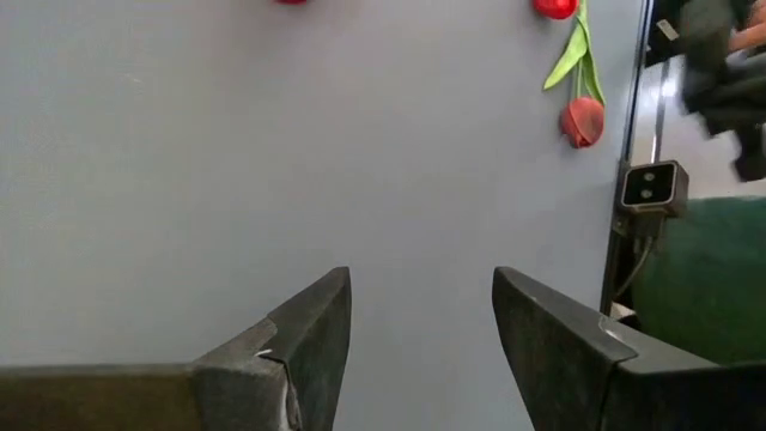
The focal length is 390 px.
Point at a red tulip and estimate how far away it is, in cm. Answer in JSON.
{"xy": [583, 111], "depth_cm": 33.1}
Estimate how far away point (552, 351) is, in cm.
7.5
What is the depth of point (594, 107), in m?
0.332
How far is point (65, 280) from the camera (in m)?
0.166
